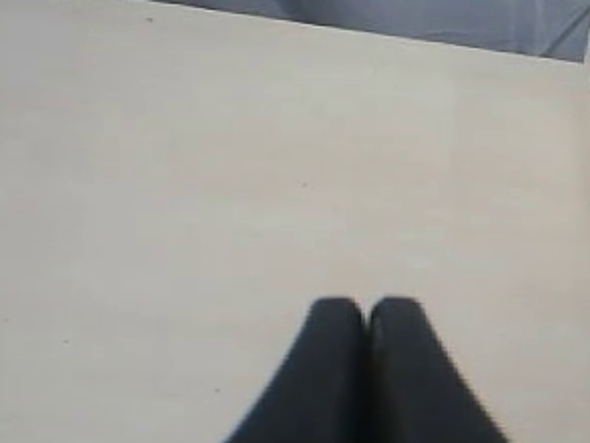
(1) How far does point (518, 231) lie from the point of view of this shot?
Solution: 0.496 metres
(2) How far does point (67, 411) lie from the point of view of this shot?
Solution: 0.380 metres
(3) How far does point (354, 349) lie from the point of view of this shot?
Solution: 0.103 metres
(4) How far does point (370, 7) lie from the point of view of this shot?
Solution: 0.858 metres
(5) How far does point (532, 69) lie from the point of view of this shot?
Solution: 0.659 metres
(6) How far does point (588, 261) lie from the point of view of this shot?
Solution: 0.480 metres
